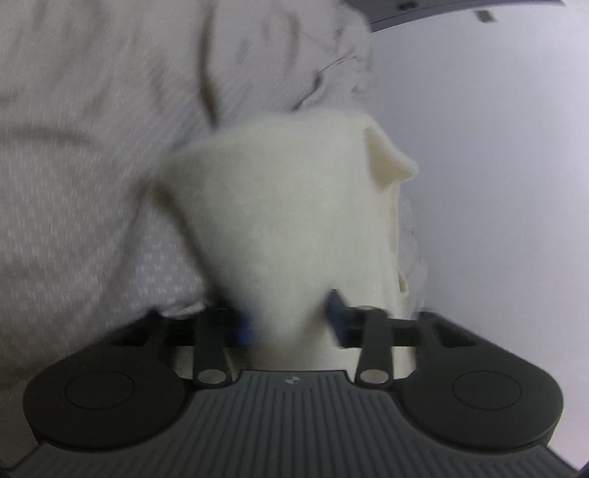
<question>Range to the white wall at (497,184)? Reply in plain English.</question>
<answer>I'd say 39.6 inches.</answer>
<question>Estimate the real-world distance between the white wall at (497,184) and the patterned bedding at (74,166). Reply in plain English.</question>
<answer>That's roughly 55.4 inches.</answer>
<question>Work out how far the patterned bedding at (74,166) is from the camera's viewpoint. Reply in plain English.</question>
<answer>Approximately 3.7 inches.</answer>
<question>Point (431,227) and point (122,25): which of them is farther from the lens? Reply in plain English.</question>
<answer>Point (431,227), it's more distant.</answer>
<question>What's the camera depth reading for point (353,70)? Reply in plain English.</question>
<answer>I'd say 21.7 inches.</answer>
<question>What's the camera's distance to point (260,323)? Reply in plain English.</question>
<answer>That's 4.3 inches.</answer>
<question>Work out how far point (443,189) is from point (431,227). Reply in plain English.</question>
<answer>approx 7.6 inches</answer>
